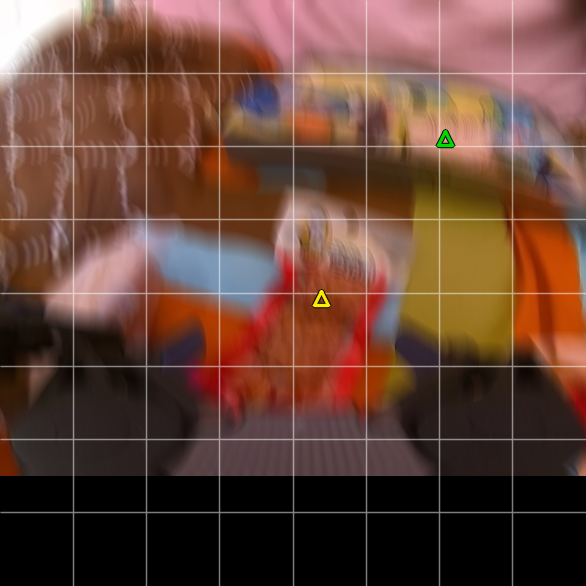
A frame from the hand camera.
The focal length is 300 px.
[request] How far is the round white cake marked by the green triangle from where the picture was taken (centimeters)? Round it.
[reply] 20 centimeters
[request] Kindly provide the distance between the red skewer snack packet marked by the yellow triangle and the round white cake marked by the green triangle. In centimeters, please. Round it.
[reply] 16 centimeters
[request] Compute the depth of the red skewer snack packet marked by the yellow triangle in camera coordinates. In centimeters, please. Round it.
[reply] 16 centimeters
